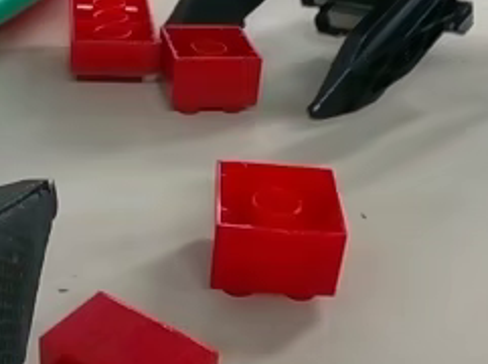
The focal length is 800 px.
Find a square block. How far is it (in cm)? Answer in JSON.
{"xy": [211, 59], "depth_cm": 28.2}
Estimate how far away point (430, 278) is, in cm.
22.0
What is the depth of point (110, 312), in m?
0.172
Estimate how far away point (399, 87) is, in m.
0.327
